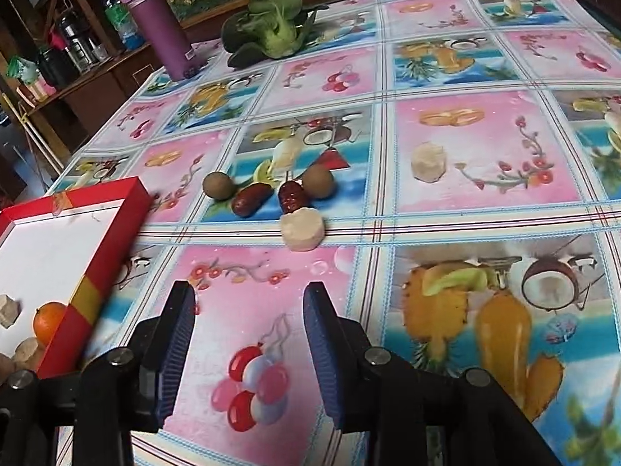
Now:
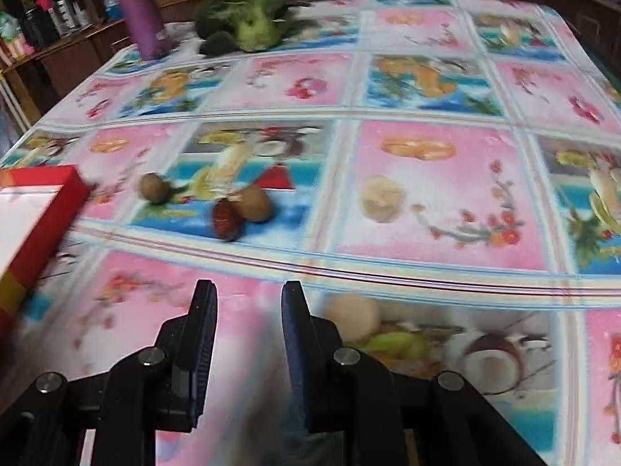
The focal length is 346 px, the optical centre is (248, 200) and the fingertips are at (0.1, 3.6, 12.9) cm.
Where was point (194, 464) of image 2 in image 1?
[301, 420]
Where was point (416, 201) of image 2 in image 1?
[458, 160]
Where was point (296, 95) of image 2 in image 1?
[332, 89]
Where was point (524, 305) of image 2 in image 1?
[567, 231]
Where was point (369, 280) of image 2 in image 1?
[431, 230]
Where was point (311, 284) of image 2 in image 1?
[382, 241]
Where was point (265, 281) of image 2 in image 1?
[341, 246]
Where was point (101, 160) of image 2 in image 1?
[158, 172]
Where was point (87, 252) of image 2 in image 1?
[162, 252]
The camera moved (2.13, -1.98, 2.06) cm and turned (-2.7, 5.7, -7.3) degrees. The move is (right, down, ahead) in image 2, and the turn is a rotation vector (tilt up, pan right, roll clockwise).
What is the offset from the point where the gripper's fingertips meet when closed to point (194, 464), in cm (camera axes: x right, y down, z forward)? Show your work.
Same point in image 1: (301, 420)
Lens distortion: too large to triangulate
Estimated depth ≈ 11.3 cm
Right of the camera ≈ -2.3 cm
Down from the camera ≈ 11.0 cm
From the fingertips = (right, down, depth) - fingertips = (-2.3, 11.0, 11.3) - (0.1, 3.6, 12.9) = (-2.4, 7.4, -1.6) cm
Would the fingertips close on that exact spot? no
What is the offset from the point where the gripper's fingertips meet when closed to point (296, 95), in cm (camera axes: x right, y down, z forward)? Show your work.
Same point in image 1: (332, 89)
Lens distortion: too large to triangulate
Estimated depth ≈ 31.2 cm
Right of the camera ≈ 4.5 cm
Down from the camera ≈ -9.9 cm
From the fingertips = (right, down, depth) - fingertips = (4.5, -9.9, 31.2) - (0.1, 3.6, 12.9) = (4.4, -13.5, 18.3) cm
Would the fingertips close on that exact spot? no
